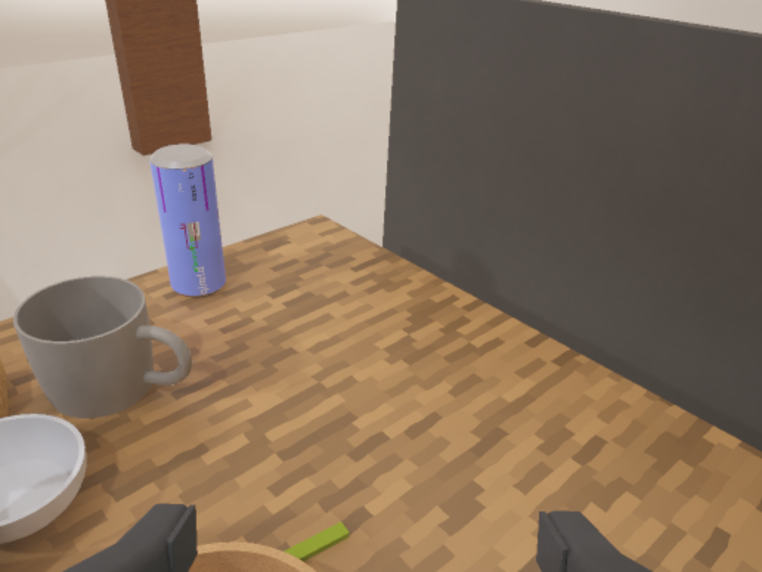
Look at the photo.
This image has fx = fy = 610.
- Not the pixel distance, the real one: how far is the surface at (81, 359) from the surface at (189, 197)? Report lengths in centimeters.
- 18.0 centimetres.
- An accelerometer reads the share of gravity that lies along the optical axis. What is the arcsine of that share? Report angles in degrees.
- 31 deg.
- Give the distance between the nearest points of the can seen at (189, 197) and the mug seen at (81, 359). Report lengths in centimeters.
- 8.8 centimetres.
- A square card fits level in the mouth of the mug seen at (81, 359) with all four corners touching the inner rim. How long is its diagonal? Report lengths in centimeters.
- 8.4 centimetres.
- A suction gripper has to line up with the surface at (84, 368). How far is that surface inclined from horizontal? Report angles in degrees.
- 88 deg.
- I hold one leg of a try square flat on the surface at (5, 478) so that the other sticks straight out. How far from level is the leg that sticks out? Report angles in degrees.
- 90 deg.
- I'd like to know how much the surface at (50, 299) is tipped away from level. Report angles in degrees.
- 89 deg.
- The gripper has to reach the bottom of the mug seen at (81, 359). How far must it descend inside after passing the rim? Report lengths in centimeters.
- 6.5 centimetres.
